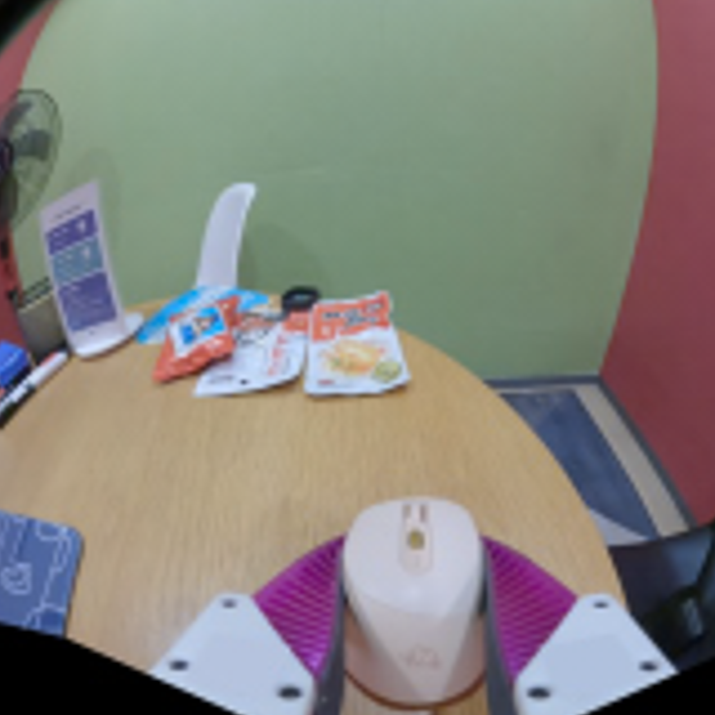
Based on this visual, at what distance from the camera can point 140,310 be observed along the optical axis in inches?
19.79

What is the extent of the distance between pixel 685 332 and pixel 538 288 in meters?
0.54

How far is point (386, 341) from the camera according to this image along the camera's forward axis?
0.36 metres

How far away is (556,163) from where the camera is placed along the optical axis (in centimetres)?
98.9

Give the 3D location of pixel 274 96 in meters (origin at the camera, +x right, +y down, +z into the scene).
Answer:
(-0.259, -0.737, 0.895)

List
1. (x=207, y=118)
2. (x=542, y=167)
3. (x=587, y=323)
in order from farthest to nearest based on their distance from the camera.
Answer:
(x=587, y=323) → (x=542, y=167) → (x=207, y=118)

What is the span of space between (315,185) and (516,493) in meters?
1.04

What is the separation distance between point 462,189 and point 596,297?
2.142 feet

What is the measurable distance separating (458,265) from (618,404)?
0.85 meters

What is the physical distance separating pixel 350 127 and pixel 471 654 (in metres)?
1.14

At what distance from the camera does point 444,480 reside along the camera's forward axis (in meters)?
0.23

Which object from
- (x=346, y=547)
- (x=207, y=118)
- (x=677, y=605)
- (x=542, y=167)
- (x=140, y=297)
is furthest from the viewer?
(x=140, y=297)

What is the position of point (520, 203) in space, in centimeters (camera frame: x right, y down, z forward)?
(48.5, -49.2, 107.2)

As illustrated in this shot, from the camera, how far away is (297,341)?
0.37 meters

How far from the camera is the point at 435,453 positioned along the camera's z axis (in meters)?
0.25

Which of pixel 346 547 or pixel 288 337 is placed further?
pixel 288 337

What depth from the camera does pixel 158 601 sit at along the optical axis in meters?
0.17

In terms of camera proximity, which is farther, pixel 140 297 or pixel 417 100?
pixel 140 297

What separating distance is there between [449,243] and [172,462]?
42.33 inches

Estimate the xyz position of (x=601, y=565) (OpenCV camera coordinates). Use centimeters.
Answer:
(13.6, 11.7, 16.7)

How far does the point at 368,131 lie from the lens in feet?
3.18

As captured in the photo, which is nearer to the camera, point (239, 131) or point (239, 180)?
point (239, 131)

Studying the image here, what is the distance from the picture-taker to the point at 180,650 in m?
0.07
